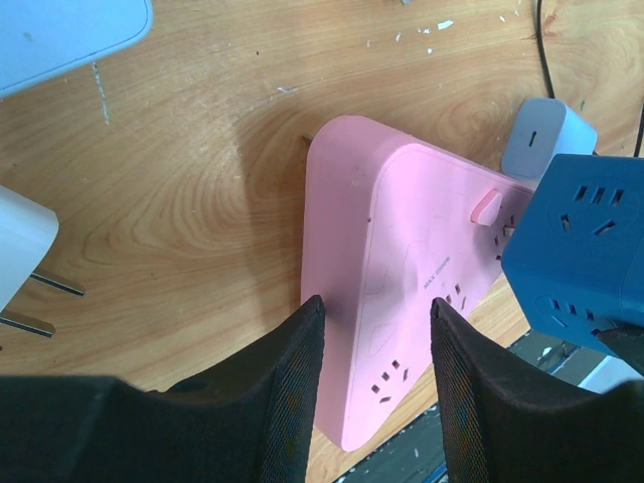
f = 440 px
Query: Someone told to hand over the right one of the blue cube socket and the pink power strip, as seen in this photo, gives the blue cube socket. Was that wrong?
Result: no
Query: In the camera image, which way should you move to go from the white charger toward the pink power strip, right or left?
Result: left
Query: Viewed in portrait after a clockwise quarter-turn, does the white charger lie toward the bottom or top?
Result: bottom
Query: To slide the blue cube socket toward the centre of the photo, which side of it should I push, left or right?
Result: right
